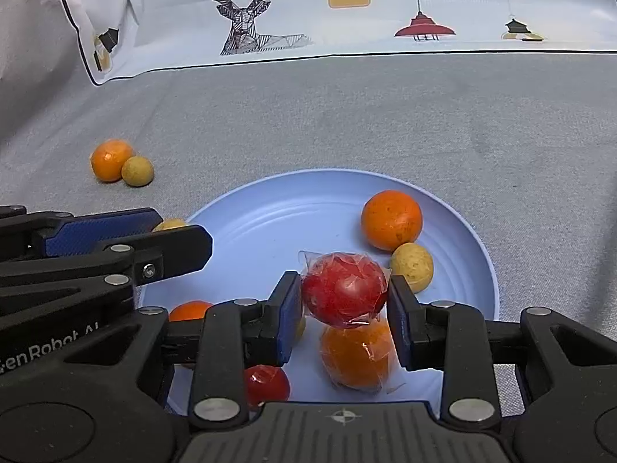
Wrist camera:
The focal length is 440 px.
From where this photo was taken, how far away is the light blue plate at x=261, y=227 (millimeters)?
About 294 mm.
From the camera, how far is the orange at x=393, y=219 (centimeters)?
It's 26.2 cm away.
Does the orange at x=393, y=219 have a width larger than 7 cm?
no
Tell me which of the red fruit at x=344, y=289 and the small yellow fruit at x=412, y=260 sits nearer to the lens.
That's the red fruit.
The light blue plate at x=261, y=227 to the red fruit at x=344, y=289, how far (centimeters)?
I'd say 16.9 cm.
